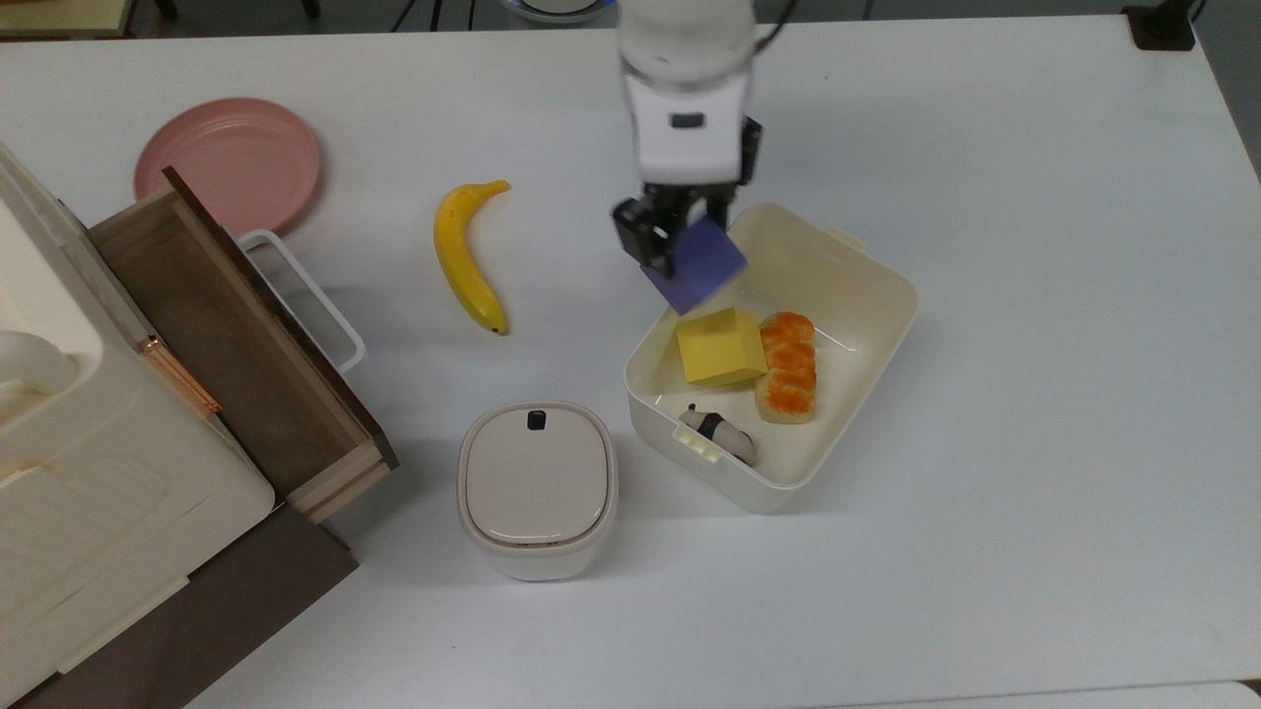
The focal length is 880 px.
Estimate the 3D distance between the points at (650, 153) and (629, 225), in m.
0.111
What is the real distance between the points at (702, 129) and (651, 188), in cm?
11.6
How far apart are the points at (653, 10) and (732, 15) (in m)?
0.046
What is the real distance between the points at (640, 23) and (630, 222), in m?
0.161
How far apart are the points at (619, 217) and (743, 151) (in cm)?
12.3
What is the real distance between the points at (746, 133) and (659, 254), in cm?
11.5
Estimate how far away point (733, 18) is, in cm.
50.7
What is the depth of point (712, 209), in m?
0.742
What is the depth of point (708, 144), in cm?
53.5
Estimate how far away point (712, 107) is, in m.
0.540
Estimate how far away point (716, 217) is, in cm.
74.6
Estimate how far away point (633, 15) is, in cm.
51.3
